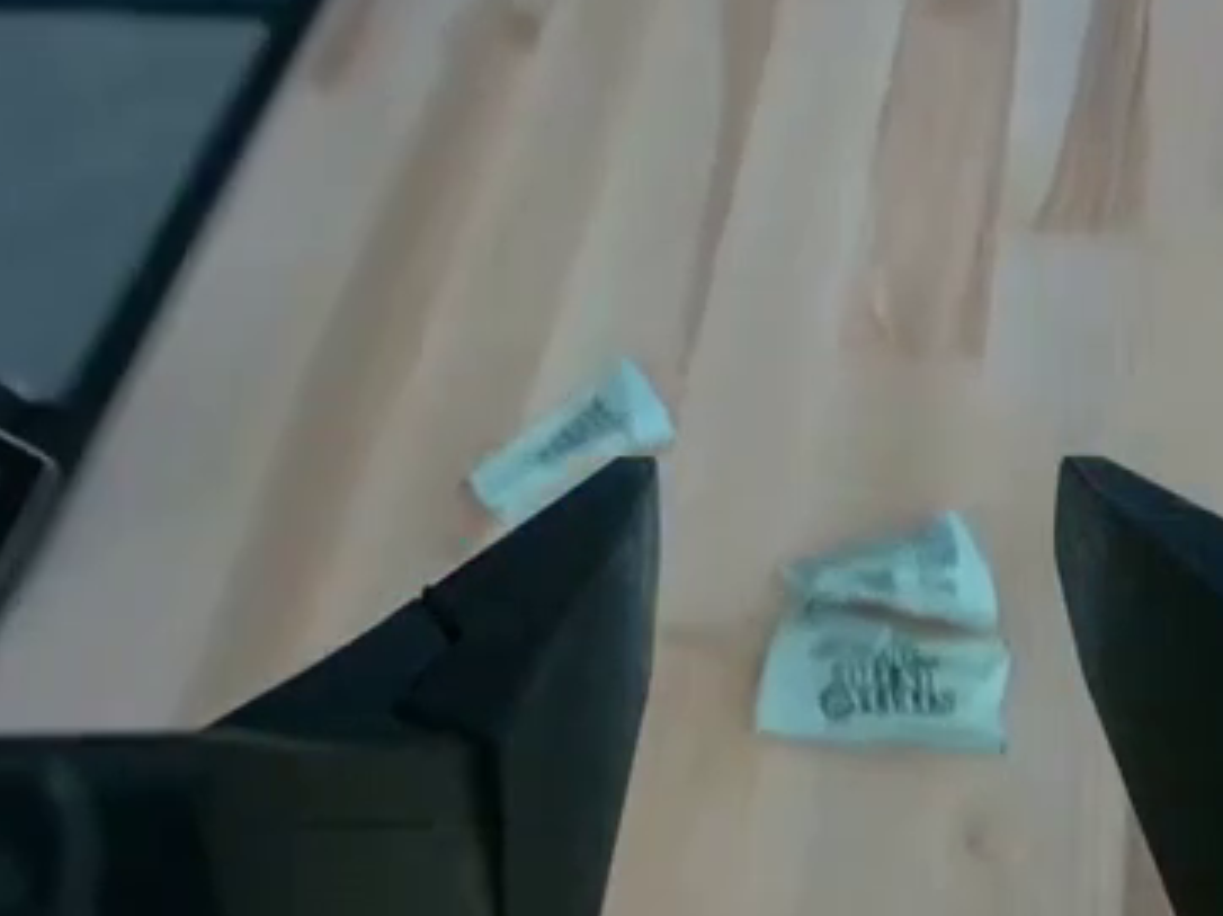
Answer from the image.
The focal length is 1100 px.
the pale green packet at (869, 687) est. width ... 2.9 cm
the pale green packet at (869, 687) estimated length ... 6.0 cm
